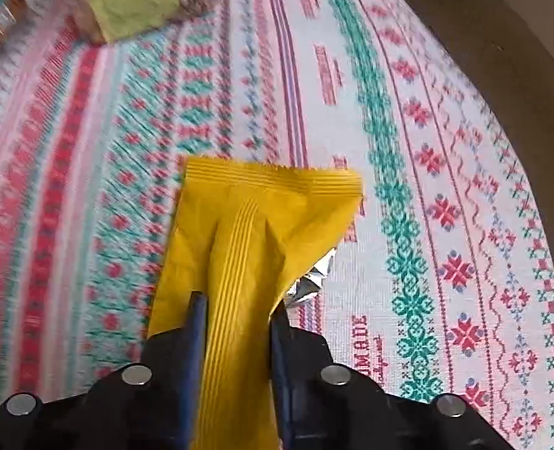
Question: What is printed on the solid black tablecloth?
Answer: The tablecloth is mostly white, with colourful patterned bands.

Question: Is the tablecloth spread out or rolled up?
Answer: Spread out

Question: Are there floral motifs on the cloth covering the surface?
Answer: Yes, the cloth bears floral motifs.

Question: Estimate how far from the lens the spot at pixel column 549, row 134 is. [mm] A rough figure will do.
Answer: Approximately 535 mm.

Question: What's the depth to the yellow snack wrapper located at column 246, row 264? [mm] A rough figure will do.
Answer: Approximately 125 mm.

Question: Which is farther out, the spot at pixel column 11, row 159 or the spot at pixel column 226, row 295?
Answer: The spot at pixel column 11, row 159.

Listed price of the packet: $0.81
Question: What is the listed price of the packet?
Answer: The listed price of the packet is $0.81.

